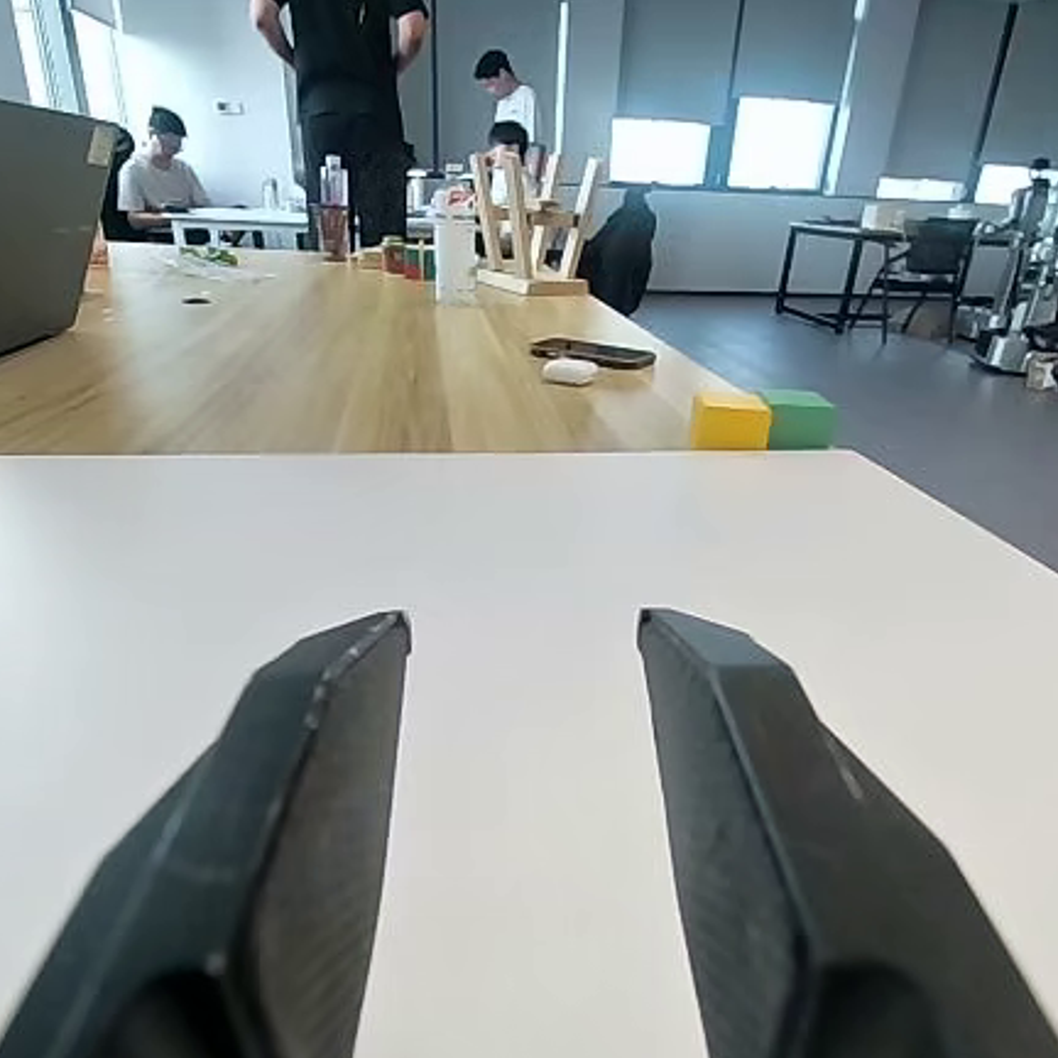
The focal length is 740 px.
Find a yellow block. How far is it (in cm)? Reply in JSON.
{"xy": [731, 422], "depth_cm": 51.6}
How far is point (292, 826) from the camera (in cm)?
6.1
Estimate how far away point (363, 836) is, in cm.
7.8
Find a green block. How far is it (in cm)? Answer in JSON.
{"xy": [802, 417], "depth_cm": 52.4}
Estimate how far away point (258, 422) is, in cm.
56.6
